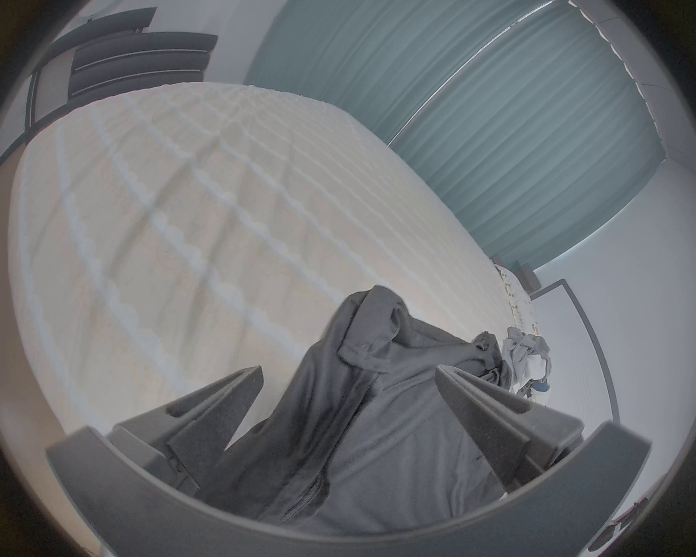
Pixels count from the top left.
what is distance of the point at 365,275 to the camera Roughly 26.5 cm from the viewpoint.
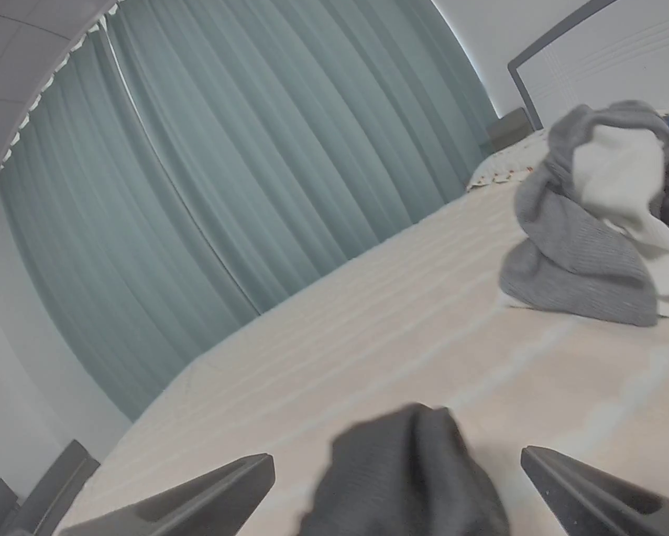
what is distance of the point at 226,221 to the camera Roughly 149.4 cm from the viewpoint.
